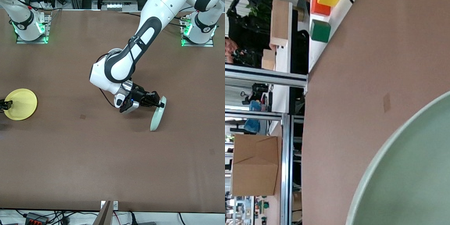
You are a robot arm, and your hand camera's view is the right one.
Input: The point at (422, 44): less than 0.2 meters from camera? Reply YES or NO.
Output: NO
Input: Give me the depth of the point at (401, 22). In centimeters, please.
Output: The camera is 48 centimeters from the point at (401, 22).
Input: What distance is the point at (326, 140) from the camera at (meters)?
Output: The point at (326, 140) sits about 0.83 meters away.
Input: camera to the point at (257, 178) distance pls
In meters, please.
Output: It's 1.79 meters away.
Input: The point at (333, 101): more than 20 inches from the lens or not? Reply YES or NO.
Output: YES
